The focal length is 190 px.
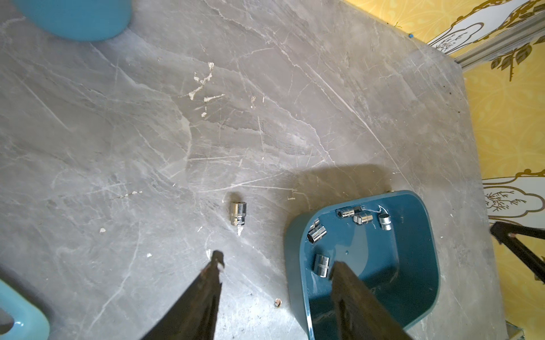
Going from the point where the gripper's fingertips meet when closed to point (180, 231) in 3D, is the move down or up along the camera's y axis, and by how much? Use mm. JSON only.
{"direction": "down", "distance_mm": 20}

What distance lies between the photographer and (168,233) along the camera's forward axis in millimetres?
211

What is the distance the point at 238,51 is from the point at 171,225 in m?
0.24

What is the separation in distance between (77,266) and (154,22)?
0.874 ft

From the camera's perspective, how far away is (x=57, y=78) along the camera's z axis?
192 mm

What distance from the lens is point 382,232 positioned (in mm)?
338

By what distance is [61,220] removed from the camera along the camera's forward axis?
17.8 centimetres

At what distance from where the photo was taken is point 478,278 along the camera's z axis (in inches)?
17.61

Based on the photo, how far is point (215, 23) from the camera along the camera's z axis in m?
0.27

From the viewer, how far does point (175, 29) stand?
0.25 meters

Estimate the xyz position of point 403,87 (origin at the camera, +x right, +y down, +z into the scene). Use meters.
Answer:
(0.302, -0.169, 0.442)

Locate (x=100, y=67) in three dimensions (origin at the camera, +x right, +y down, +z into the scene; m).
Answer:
(-0.189, -0.101, 0.208)

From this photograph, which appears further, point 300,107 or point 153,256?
point 300,107

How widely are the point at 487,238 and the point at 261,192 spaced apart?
0.63 meters

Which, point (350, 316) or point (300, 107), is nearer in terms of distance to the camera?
point (350, 316)

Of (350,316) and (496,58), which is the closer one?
(350,316)

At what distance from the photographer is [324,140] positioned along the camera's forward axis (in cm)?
32.1

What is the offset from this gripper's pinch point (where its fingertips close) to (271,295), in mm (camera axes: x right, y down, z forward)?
(-2, 108, 152)

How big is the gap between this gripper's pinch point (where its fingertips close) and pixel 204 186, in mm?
164

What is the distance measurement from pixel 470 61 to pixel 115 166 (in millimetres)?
898

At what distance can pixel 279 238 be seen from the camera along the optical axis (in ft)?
0.86

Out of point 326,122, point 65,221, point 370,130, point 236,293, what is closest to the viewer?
point 65,221

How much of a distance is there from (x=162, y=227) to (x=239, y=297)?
120 millimetres

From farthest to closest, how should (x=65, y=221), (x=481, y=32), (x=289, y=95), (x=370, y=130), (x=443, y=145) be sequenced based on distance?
(x=481, y=32)
(x=443, y=145)
(x=370, y=130)
(x=289, y=95)
(x=65, y=221)

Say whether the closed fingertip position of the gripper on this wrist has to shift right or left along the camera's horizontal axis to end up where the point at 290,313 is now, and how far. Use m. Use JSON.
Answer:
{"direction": "right", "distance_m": 0.023}

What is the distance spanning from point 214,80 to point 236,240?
20.0 centimetres

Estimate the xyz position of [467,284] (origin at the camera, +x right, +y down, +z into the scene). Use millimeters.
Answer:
(438, 253, 427)
